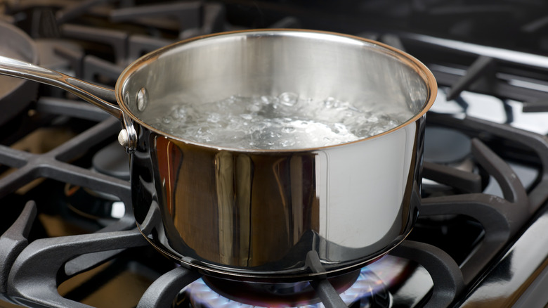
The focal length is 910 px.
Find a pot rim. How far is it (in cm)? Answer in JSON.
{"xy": [390, 48], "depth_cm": 61.6}
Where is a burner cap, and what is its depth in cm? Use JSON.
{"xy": [445, 145], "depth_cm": 71.9}
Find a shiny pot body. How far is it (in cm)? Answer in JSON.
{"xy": [279, 182], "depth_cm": 49.6}
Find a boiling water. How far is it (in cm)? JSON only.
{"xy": [269, 122], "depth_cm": 66.5}
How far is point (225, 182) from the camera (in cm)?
50.0
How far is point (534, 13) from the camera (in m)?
0.822
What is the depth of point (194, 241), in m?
0.525
